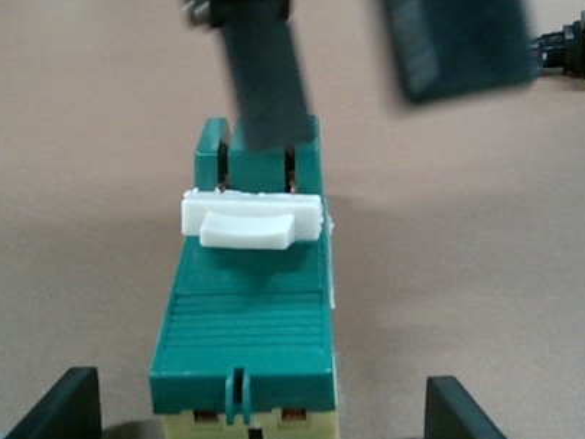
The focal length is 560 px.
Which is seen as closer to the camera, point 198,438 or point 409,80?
point 409,80

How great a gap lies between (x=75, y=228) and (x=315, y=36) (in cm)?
26.8

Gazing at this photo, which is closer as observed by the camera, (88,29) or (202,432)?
(202,432)

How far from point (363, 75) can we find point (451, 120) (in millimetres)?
80

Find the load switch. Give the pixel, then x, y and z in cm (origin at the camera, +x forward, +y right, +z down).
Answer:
(250, 312), at (14.3, -1.1, 2.3)

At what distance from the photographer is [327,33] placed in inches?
16.96

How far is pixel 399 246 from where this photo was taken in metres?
0.21

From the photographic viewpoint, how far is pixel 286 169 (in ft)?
0.60

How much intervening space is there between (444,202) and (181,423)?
0.14 meters

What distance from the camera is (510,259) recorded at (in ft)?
0.66

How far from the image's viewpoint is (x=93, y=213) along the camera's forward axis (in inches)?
9.44

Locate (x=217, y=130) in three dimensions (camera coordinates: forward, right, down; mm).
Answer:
(190, -26, -30)

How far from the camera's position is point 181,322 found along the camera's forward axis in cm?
14.1

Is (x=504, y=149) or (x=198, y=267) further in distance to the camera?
(x=504, y=149)

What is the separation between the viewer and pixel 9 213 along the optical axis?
0.24 meters

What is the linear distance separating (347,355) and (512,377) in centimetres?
4.7

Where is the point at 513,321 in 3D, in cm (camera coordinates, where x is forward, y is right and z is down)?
(17.6, 6.9, 3.2)

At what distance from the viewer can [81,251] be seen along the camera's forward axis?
21.7 cm
